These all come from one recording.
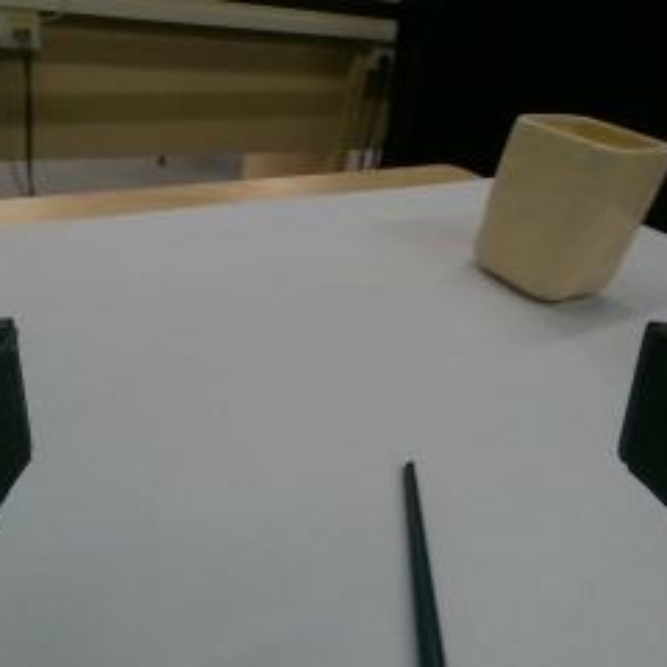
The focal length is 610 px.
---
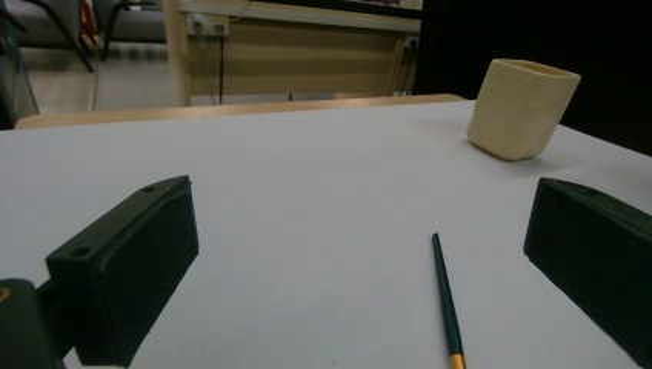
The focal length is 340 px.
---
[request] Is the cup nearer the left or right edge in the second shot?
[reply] Right.
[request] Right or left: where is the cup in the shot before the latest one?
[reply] Right.
